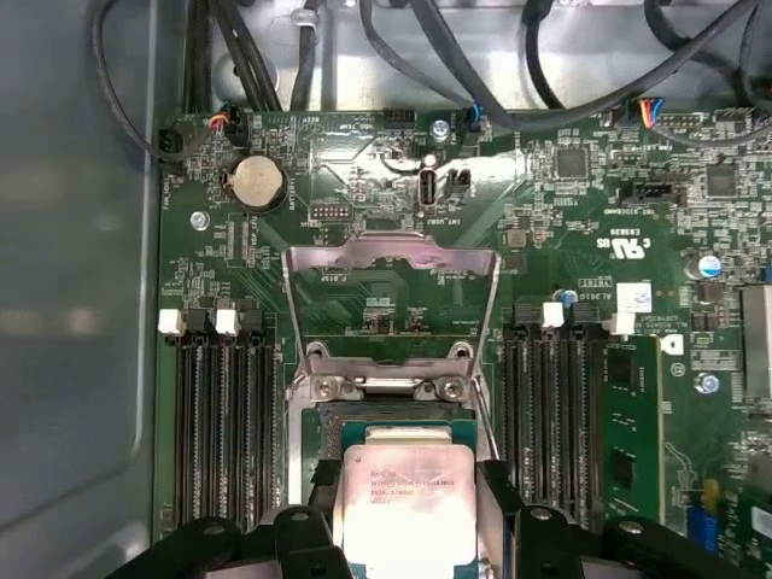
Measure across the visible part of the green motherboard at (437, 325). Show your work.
Real span ~ 21.2 cm
Edges: (171, 325), (743, 325)
Span in the image = 743 - 171 = 572 px
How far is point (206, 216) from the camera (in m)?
0.187
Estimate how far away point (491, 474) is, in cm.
14.0
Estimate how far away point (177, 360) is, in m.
0.182
